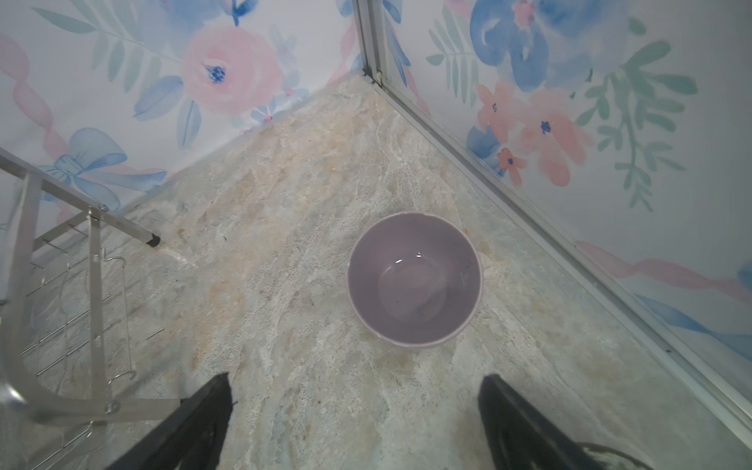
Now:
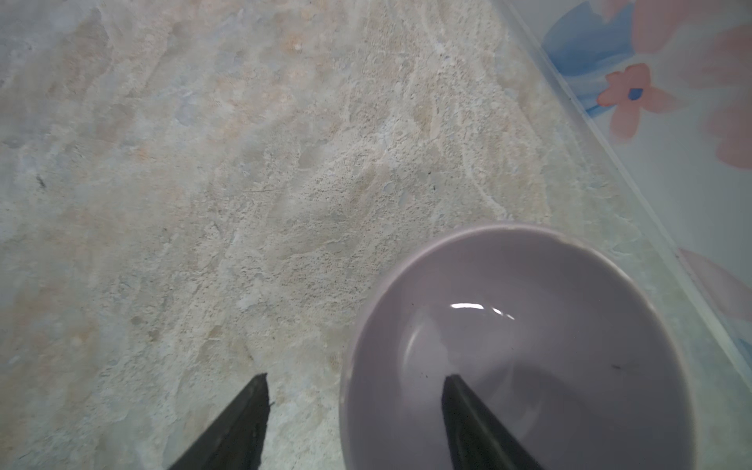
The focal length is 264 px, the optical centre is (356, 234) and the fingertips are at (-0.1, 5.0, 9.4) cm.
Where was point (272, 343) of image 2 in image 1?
[323, 296]
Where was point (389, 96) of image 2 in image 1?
[376, 182]
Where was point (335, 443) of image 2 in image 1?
[354, 343]
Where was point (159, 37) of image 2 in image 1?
[275, 175]
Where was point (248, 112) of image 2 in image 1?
[312, 198]
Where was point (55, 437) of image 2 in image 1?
[223, 347]
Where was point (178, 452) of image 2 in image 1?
[278, 351]
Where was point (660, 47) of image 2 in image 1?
[507, 138]
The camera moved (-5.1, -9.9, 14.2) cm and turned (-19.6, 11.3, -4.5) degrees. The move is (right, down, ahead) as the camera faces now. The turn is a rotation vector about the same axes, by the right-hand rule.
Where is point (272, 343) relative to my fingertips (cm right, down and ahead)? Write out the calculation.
Match in image 1: (323, 296)
Lens distortion: small
Without the rotation = (323, 296) rotated by (19.6, -11.3, 4.5) degrees = (267, 200)
Shift in y = 200 - 343 = -143 px
Pixels from centre = 200 - 234 = -34 px
Depth = (focal length · move down - pixels from centre · move ahead) / shift = (264 · (-9.9) - (-34) · 14.2) / (-143) = (-2613.6 - (-482.8)) / (-143) = -2130.8 / (-143) = 14.9 cm
Right of the camera ≈ -4.7 cm
Down from the camera ≈ 5.7 cm
From the fingertips = (right, down, depth) - fingertips = (-4.7, 5.7, 14.9) - (-0.1, 5.0, 9.4) = (-4.6, 0.7, 5.5) cm
Between the fingers? no
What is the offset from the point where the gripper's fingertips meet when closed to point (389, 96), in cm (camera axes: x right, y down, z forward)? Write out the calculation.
Match in image 1: (376, 182)
Lens distortion: small
Without the rotation = (376, 182) rotated by (19.6, -11.3, 4.5) degrees = (331, 76)
Shift in x = 331 - 389 = -58 px
Pixels from centre = 331 - 356 = -25 px
Depth = (focal length · move right - pixels from centre · move ahead) / shift = (264 · (-5.1) - (-25) · 14.2) / (-58) = (-1346.4 - (-355)) / (-58) = -991.4 / (-58) = 17.1 cm
Right of the camera ≈ 2.2 cm
Down from the camera ≈ -8.5 cm
From the fingertips = (right, down, depth) - fingertips = (2.2, -8.5, 17.1) - (-0.1, 5.0, 9.4) = (2.3, -13.5, 7.7) cm
Between the fingers? no
